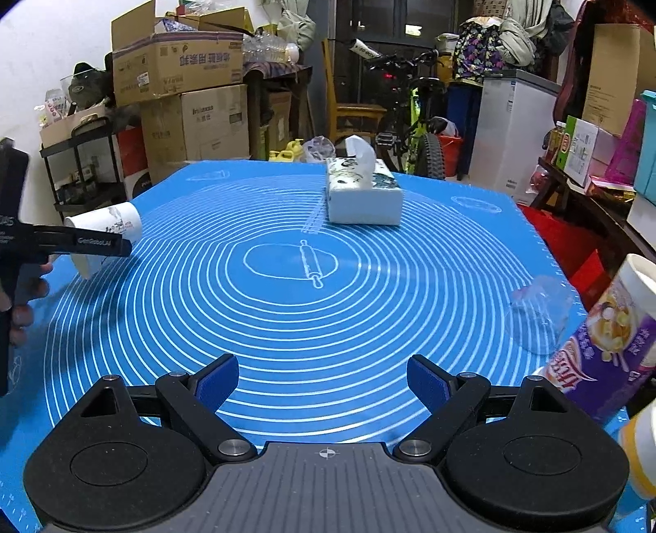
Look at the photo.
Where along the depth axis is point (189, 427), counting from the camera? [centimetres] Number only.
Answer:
6.1
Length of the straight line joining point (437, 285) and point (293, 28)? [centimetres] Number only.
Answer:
190.1
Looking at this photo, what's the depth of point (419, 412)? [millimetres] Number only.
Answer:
179
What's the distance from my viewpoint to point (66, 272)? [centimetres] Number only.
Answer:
29.0
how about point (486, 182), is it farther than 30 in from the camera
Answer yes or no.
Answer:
Yes
